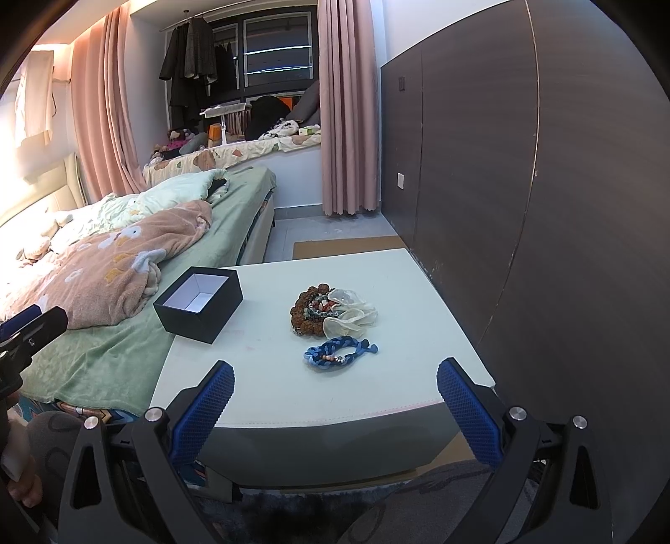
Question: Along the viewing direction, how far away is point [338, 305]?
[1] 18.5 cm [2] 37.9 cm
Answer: [2]

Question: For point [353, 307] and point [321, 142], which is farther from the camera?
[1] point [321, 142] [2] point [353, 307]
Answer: [1]

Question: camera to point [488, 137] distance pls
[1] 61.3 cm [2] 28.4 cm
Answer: [1]

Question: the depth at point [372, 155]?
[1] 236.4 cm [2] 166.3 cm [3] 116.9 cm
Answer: [2]

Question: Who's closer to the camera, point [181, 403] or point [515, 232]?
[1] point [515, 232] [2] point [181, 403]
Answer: [2]

